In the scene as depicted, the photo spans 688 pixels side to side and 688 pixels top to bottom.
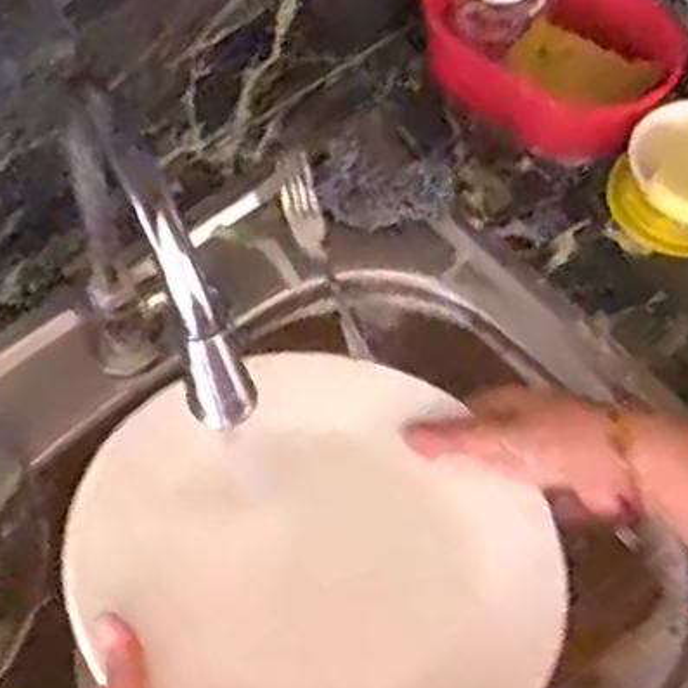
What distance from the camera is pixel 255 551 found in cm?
56.3

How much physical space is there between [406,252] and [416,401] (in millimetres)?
162

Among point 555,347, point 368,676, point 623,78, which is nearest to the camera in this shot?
point 368,676

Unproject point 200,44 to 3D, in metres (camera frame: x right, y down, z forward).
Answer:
(-0.093, -0.191, 0.702)

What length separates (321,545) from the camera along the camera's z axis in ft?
1.87

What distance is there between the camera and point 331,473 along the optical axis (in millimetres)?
580

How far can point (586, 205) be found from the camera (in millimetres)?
758

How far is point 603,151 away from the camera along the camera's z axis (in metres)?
0.74

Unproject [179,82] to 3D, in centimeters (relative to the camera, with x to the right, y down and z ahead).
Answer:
(-10.8, -16.9, 70.8)

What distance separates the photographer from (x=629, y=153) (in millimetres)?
726

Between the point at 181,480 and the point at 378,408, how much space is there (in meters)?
0.12

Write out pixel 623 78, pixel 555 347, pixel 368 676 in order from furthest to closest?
1. pixel 623 78
2. pixel 555 347
3. pixel 368 676

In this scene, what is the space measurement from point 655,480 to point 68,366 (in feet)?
1.36

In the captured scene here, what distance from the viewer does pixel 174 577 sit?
54.6 cm

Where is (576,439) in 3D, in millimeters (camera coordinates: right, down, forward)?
(124, 52, 573)

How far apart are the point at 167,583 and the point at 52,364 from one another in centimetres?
25.1

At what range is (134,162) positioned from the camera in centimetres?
41.9

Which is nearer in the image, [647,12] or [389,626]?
[389,626]

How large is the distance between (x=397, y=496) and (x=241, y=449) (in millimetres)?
89

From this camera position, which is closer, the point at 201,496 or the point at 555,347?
the point at 201,496

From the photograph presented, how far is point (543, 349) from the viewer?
0.70 metres

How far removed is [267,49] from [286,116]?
0.195ft
